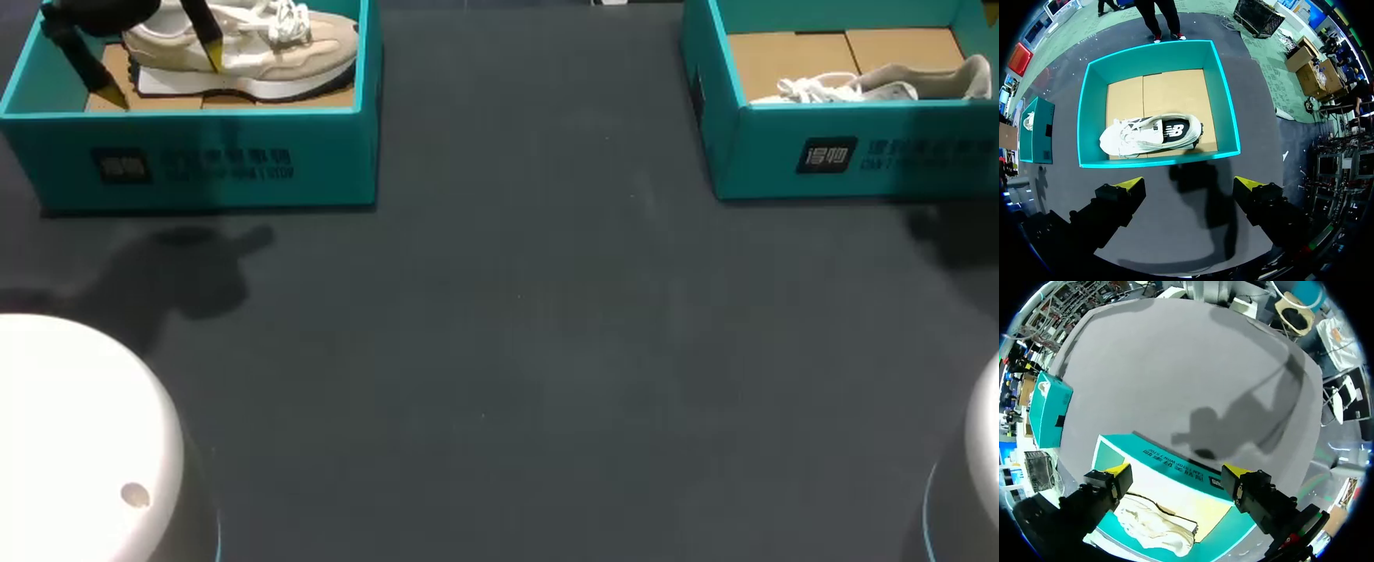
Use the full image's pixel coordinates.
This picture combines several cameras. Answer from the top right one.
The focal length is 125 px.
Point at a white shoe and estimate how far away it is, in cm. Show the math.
Position in the image: (1152, 134)
Opposite edges: (1149, 117), (1153, 152)
Span in pixels = sqrt((1153 - 1149)^2 + (152 - 117)^2) = 35 px
Physical span ≈ 7.9 cm
Depth = focal length * physical span / span in pixels = 125 * 7.9 / 35 = 28.2 cm
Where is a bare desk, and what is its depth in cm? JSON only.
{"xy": [1174, 233], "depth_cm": 32.2}
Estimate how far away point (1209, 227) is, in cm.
33.4
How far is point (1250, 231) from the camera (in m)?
0.337
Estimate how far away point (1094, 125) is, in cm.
28.7
